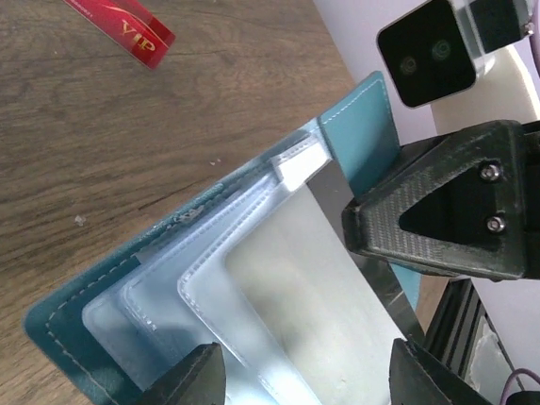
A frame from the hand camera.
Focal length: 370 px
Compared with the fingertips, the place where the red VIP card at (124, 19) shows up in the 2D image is higher.
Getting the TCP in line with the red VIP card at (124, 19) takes 14.6 centimetres left and 10.1 centimetres up.
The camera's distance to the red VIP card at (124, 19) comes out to 29.4 centimetres.
